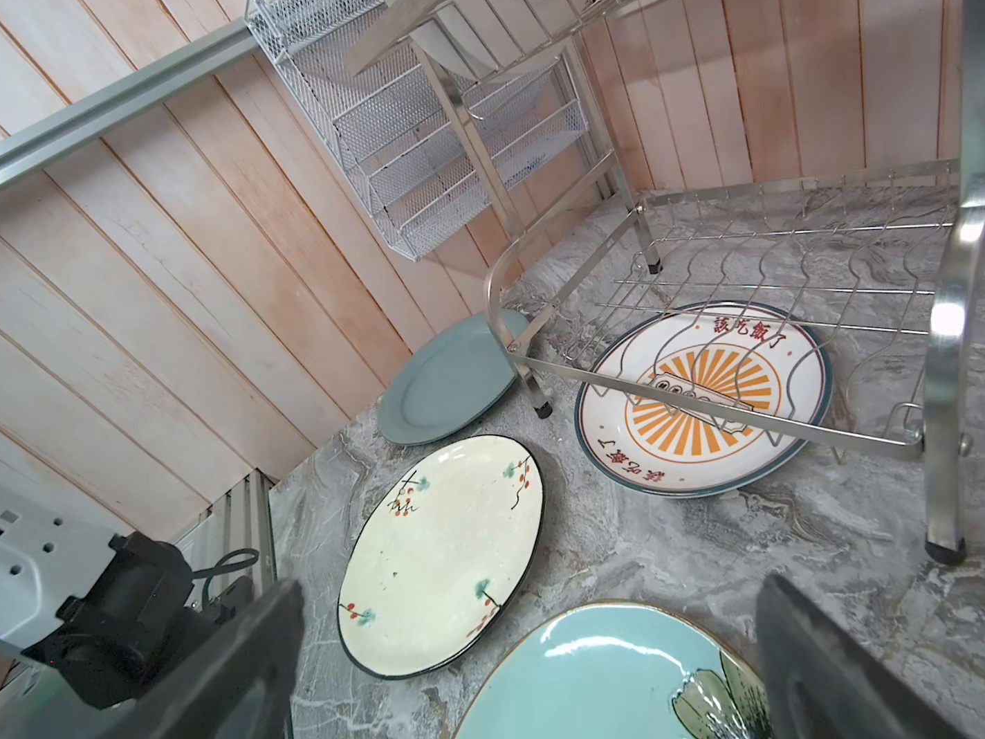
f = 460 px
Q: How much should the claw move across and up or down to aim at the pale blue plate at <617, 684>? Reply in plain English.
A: Depth aside, aligning with the pale blue plate at <617, 684> needs a move of 4.8 centimetres to the right and 19.7 centimetres down.
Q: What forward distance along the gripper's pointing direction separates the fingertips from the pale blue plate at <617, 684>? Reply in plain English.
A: Depth-wise, along the approach, the pale blue plate at <617, 684> lies in front of the fingers by 9.4 centimetres.
